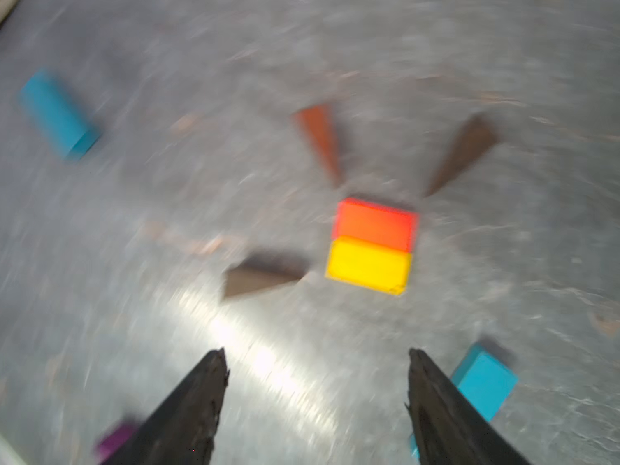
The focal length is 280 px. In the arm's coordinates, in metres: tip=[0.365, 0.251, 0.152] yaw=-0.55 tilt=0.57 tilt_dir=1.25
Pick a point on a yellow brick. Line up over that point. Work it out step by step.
Yellow brick: pixel (369, 265)
Where the gripper would land: (335, 294)
Error right in the image ≈ 0.027 m
Error up in the image ≈ 0.025 m
Image right, in the arm's axes = (cos(yaw), sin(yaw)) = (cos(-0.55), sin(-0.55)) = (0.853, -0.523)
Image up, in the arm's axes = (-sin(yaw), cos(yaw)) = (0.523, 0.853)
Move = error right × image right + error up × image up = 0.027 × (0.853, -0.523) + 0.025 × (0.523, 0.853) = (0.036, 0.007) m
Goal = tip + move = (0.365, 0.251) + (0.036, 0.007) = (0.401, 0.258) m
Distance to move = √(0.036² + 0.007²) = 0.037 m
Lined up to begin with (within 0.02 m)? 0.037 ≥ 0.02, so no
